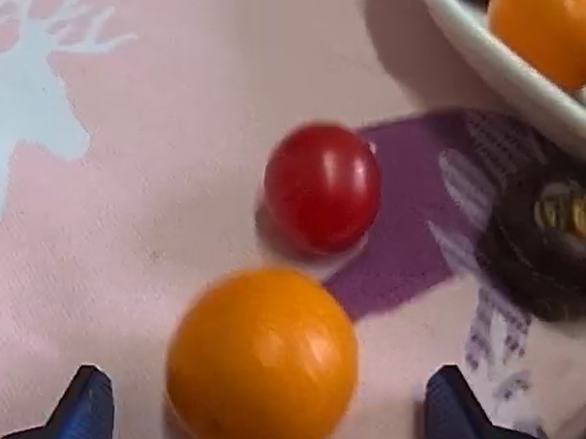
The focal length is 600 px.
Is the list [the brown fruit located at (567, 235), the small orange located at (263, 364)] already sorted by image x from largest to smallest, with x growing rightward? -> yes
Counting items across the picture from one side, which side, right or left, should you count from for the brown fruit located at (567, 235) to be counted after the small orange located at (263, 364)? -> left
